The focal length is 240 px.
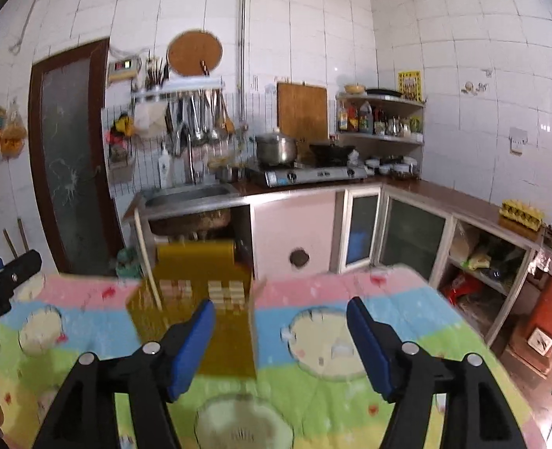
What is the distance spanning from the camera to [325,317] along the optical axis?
37.3cm

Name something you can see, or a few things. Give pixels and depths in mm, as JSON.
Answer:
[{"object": "yellow utensil holder", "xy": [200, 292], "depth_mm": 308}, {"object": "cartoon-print cloth", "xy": [324, 335], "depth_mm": 338}]

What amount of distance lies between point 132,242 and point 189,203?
2.511 feet

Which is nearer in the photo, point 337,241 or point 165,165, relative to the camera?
point 165,165

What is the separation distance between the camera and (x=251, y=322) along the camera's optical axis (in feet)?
0.852

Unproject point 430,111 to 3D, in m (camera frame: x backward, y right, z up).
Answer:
(-1.478, 1.228, 0.923)

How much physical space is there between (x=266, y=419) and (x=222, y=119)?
1.536m

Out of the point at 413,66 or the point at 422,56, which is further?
the point at 413,66

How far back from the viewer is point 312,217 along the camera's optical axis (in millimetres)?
1398

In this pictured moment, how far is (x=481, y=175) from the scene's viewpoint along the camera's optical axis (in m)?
1.216

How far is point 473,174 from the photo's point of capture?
1279 millimetres

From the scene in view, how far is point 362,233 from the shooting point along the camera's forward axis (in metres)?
1.555

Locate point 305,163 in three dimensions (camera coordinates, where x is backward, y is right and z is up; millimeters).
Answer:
(-1485, 183, 384)

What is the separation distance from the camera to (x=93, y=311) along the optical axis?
36.0cm

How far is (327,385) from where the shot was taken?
25.5 cm

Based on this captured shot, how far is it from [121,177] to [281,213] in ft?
3.477

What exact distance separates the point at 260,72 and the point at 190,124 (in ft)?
2.055

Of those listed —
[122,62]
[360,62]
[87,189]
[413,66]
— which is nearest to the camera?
[122,62]
